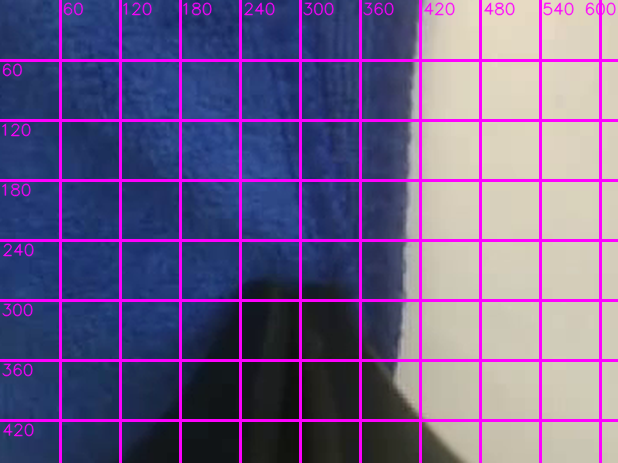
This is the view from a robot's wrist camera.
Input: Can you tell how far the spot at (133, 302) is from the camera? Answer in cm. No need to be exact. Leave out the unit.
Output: 12
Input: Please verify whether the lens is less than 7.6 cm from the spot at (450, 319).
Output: No
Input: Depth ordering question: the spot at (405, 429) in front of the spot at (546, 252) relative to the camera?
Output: Yes
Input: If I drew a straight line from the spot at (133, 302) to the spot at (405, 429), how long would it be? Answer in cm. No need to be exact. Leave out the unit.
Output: 5
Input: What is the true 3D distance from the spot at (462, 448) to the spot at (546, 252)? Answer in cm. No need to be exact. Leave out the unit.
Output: 3
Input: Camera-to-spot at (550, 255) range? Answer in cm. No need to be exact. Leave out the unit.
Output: 12
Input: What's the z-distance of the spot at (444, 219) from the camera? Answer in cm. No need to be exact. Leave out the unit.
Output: 12
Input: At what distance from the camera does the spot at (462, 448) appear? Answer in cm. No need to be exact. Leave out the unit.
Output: 13
